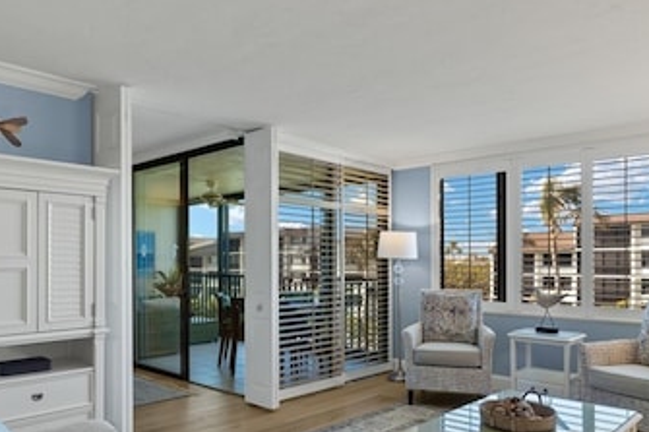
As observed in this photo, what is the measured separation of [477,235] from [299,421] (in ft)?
8.65

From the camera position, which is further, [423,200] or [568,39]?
[423,200]

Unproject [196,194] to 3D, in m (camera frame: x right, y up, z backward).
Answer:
(-1.37, 0.20, -5.66)

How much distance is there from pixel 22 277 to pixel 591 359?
365 centimetres

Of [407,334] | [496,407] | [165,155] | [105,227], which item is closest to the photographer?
[496,407]

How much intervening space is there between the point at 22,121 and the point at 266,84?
1.46 metres

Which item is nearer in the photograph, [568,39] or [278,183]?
[568,39]

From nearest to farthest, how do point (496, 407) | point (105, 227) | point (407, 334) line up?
point (496, 407), point (105, 227), point (407, 334)

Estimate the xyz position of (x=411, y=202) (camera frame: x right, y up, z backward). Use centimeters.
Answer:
(98, 13, -585)

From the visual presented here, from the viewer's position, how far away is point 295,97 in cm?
366

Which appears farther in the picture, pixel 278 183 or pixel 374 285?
pixel 374 285

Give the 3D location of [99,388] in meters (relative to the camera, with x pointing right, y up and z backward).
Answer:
(-1.33, -1.03, -3.03)

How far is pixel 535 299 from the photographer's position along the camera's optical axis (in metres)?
4.59

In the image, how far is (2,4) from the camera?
2382 mm

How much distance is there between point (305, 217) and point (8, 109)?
2.49 m

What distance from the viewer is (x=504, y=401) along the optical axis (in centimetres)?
247

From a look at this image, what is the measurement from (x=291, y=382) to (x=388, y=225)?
88.2 inches

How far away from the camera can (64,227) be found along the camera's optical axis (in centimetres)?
302

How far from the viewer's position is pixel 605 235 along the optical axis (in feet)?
14.7

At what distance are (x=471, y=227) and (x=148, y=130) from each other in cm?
325

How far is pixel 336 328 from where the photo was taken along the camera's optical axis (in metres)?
5.06

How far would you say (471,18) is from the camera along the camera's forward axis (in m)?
2.49

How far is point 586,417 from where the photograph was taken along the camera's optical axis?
2.56 metres
